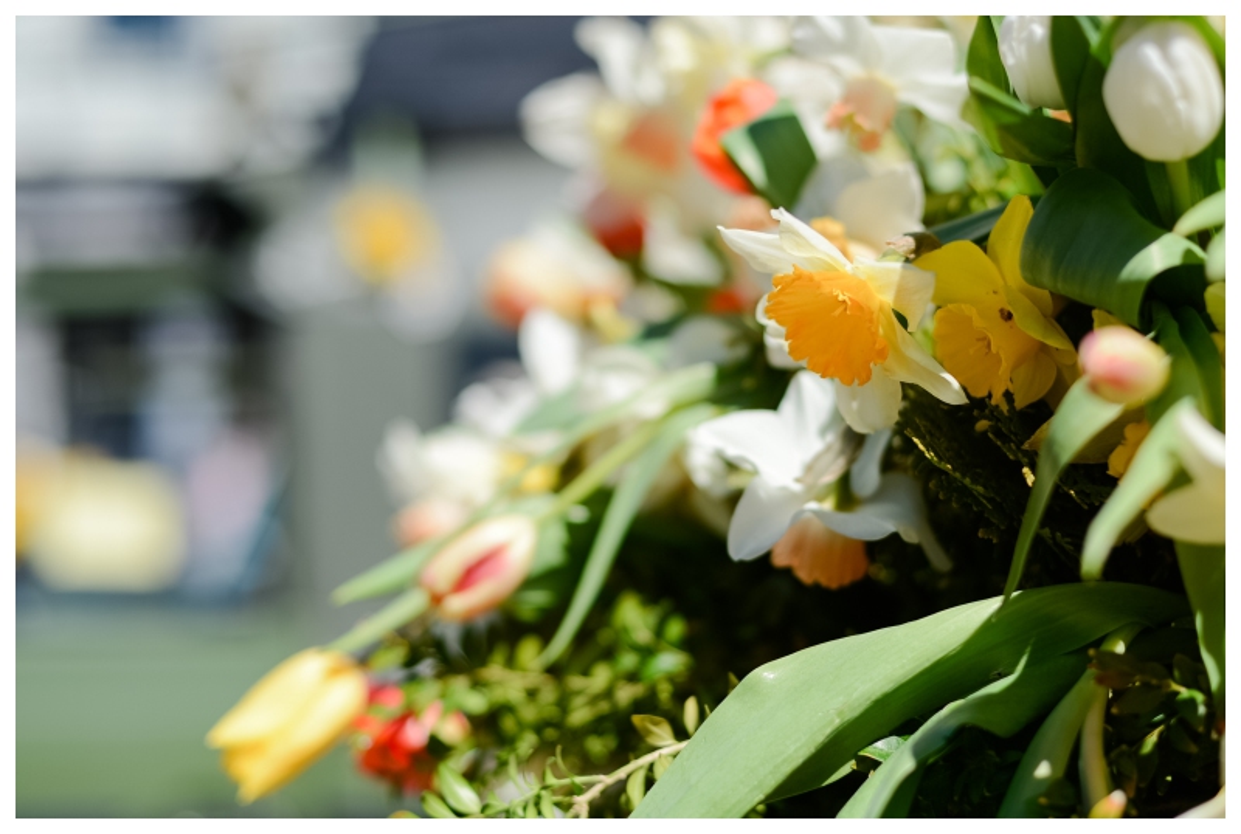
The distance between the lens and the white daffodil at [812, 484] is 22.0 inches.
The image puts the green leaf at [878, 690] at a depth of 18.3 inches.
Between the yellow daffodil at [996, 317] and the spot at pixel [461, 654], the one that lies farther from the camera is the spot at pixel [461, 654].
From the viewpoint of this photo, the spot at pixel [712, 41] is 29.4 inches away.
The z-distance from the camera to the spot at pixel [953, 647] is 18.3 inches.
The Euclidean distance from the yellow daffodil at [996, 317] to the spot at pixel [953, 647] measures 4.0 inches.
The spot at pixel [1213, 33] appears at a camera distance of 17.7 inches.
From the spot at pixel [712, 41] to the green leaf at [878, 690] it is 15.0 inches.
